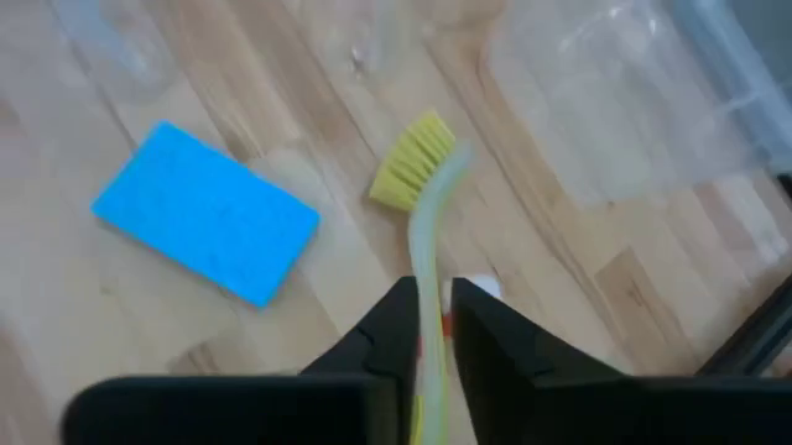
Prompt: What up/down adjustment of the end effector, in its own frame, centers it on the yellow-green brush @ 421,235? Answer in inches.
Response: 1.9 in down.

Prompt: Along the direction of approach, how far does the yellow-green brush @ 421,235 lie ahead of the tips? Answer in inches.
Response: 6.2 in.

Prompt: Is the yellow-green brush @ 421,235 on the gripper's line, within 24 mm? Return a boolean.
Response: False

